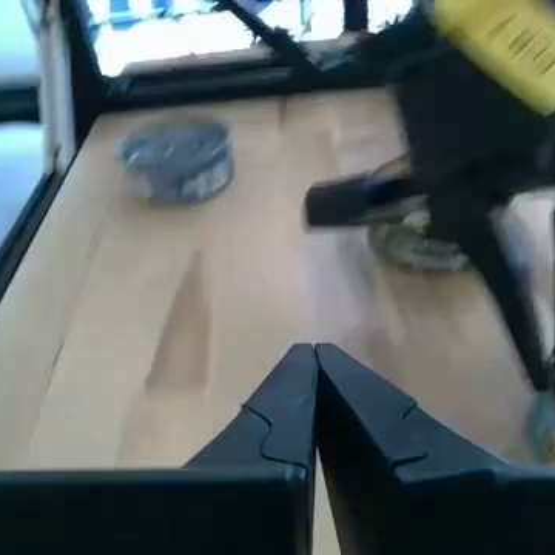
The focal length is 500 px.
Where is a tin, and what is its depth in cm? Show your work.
Location: (174, 154)
Edge pixels: (124, 162), (232, 162)
Size in pixels = 232 - 124 = 108 px
True size ≈ 7.8 cm
Depth = focal length × true size / size in pixels = 500 × 7.8 / 108 = 36.1 cm
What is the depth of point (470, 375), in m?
0.237
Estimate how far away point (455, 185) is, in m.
0.193
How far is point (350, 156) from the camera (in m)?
0.405
